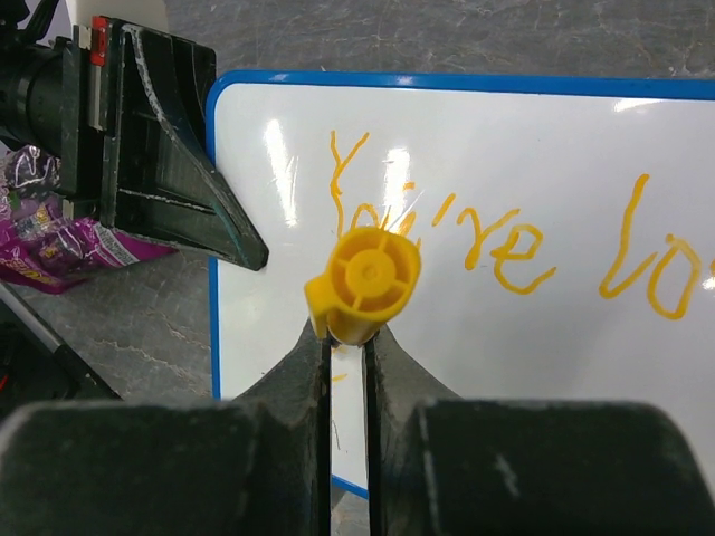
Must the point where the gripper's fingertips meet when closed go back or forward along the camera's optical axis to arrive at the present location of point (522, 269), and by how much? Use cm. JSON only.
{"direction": "forward", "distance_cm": 2.2}

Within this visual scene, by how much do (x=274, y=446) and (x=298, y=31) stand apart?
475 millimetres

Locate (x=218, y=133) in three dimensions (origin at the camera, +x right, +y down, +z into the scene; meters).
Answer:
(-0.070, -0.069, 0.222)

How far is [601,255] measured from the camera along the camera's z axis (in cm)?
15.7

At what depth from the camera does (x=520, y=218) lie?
16.7 cm

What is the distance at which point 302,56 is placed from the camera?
1.384 ft

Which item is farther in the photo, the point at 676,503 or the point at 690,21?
the point at 690,21

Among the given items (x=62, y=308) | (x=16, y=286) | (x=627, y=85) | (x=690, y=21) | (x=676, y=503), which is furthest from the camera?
(x=16, y=286)

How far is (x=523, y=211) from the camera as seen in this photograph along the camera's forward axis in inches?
6.55

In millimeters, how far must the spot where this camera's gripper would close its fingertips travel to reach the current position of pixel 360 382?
81

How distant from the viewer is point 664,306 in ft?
0.498

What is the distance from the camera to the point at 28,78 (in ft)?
0.717

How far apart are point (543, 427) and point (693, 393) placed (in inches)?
6.42

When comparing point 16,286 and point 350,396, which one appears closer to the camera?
point 350,396

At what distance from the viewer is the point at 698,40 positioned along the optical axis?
30.0cm

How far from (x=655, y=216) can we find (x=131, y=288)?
37.6cm

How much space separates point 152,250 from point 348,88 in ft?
0.796

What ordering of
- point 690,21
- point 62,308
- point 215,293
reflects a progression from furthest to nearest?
point 62,308 → point 690,21 → point 215,293

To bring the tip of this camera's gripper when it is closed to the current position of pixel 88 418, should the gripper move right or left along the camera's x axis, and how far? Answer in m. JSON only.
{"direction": "left", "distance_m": 0.018}

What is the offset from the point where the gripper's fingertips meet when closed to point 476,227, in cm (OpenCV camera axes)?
(5.1, -3.5, 2.6)

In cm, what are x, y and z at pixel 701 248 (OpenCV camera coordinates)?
(11.5, -0.7, 14.3)

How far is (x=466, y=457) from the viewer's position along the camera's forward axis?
0.112 ft

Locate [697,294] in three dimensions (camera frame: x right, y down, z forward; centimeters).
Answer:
(11.6, 0.9, 14.7)

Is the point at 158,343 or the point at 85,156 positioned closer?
the point at 85,156

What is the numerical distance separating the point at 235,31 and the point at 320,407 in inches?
19.79

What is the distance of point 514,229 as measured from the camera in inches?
6.67

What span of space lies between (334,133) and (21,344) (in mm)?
357
